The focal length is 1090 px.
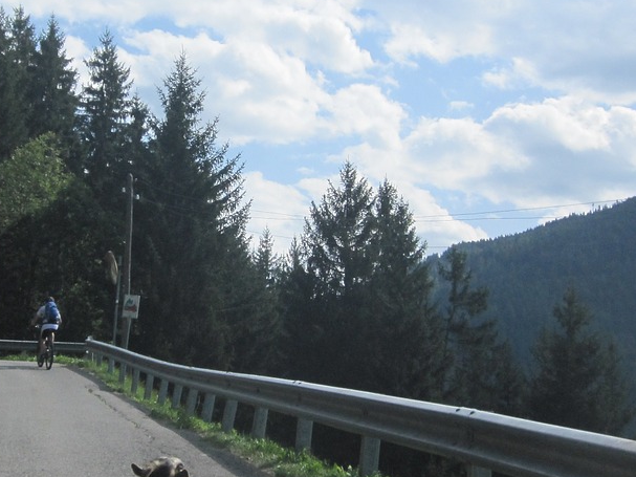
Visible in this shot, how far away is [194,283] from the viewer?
53460 mm

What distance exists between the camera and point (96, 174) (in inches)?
2873

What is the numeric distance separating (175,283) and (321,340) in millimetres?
11775

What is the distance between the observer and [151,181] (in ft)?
177

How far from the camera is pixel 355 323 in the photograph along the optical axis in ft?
203

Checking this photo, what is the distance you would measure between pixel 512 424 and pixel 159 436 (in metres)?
7.15

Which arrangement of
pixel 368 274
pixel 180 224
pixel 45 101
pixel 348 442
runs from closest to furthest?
pixel 348 442
pixel 180 224
pixel 368 274
pixel 45 101

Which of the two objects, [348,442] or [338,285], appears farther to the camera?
[338,285]

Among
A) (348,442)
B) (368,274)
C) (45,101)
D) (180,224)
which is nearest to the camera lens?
(348,442)

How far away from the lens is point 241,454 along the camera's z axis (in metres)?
11.8

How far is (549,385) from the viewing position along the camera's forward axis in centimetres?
5991

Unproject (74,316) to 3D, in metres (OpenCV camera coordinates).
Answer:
(-13.04, 4.16, 57.74)

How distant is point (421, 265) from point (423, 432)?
55724mm

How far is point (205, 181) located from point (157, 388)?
28211mm

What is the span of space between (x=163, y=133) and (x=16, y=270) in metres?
10.9

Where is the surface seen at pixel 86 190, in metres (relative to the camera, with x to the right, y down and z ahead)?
(-13.02, -2.71, 60.44)

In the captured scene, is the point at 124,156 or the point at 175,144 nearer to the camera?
the point at 175,144

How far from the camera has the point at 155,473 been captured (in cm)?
483

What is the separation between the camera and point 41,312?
99.3 ft

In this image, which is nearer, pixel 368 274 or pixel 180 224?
pixel 180 224

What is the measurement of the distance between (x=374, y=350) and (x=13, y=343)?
22080mm

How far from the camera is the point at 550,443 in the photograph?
6.34 m

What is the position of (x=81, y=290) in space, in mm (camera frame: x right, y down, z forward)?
(-12851, 2842, 58416)
